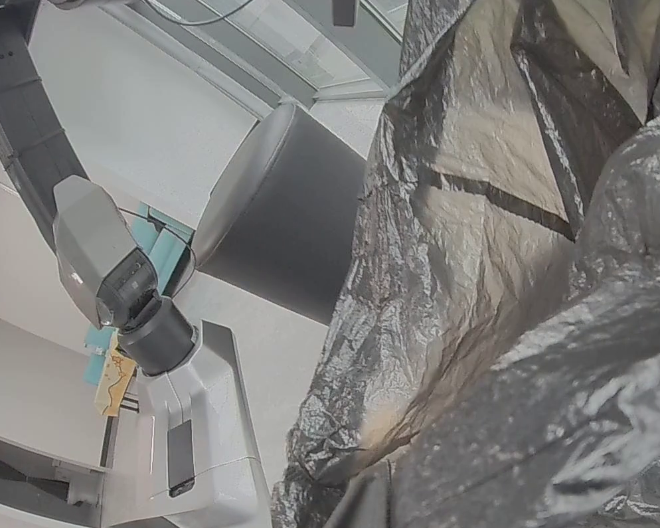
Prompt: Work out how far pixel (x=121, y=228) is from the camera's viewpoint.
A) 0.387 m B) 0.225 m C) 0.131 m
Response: A

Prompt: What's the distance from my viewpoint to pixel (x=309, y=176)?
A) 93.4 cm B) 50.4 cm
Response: B

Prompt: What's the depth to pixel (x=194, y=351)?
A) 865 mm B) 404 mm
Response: B

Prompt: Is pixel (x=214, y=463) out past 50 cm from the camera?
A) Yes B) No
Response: B

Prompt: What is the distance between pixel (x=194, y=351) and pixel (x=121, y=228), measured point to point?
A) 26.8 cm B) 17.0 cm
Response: B

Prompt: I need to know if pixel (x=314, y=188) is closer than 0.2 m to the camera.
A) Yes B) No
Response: B

